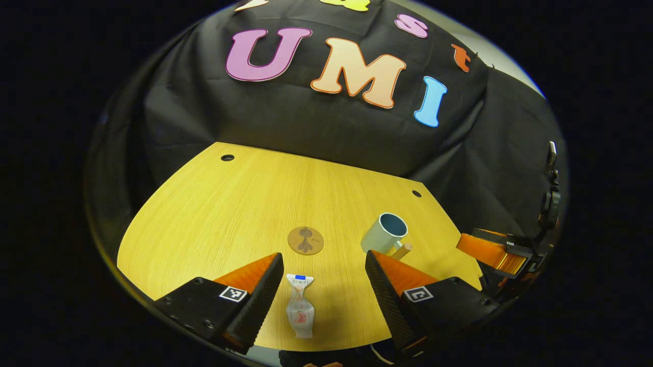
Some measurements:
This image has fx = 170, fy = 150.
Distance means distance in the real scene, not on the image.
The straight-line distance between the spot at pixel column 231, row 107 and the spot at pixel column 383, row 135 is 64.9 cm.
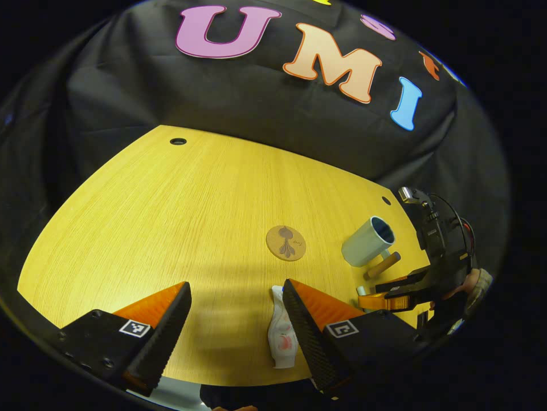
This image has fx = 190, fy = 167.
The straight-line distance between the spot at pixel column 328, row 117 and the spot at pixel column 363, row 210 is 38.4 cm.
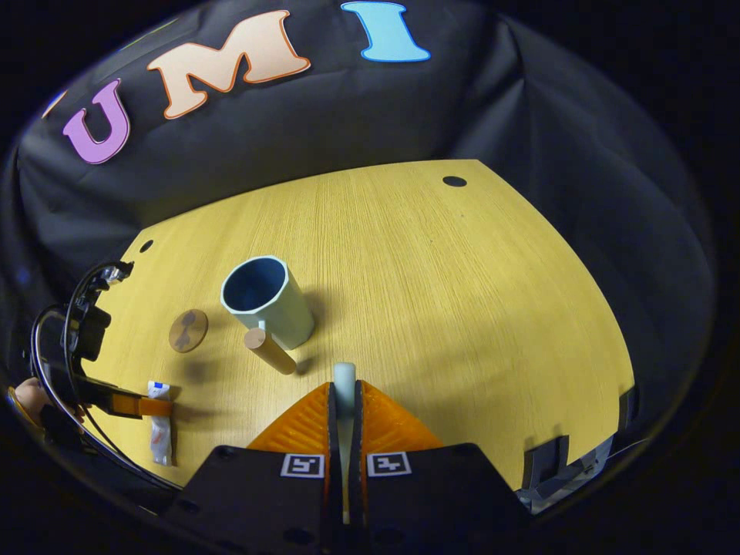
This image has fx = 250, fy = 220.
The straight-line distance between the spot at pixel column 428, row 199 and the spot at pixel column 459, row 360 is 32.2 cm.
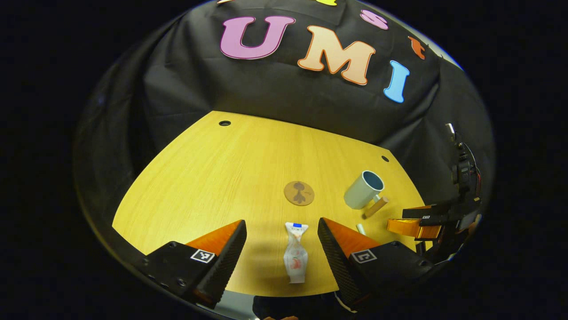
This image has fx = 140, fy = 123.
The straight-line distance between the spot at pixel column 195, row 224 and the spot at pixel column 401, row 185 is 78.4 cm.
